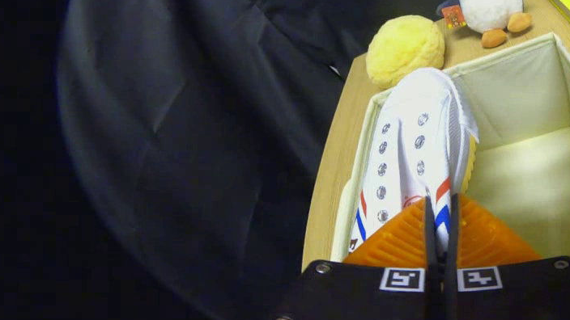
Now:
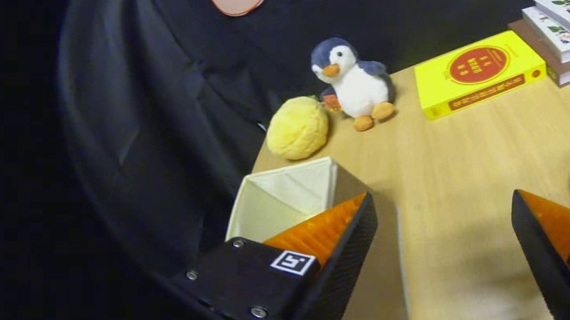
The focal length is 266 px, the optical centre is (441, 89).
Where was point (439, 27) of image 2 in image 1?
out of view
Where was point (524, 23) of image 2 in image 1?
out of view
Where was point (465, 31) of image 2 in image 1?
out of view
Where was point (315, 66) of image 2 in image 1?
out of view
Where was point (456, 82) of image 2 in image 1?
out of view
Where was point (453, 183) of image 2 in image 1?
out of view
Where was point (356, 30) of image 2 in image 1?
out of view
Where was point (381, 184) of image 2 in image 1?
hidden
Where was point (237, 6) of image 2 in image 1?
out of view
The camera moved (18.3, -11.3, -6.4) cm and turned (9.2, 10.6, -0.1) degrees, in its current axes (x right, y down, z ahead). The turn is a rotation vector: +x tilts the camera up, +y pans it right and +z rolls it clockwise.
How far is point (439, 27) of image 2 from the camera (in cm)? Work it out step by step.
Same point in image 1: out of view, so can't triangulate
Depth by eye ≈ 75.6 cm
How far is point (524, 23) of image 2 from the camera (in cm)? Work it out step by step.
Same point in image 1: out of view, so can't triangulate
Depth by eye ≈ 63.9 cm
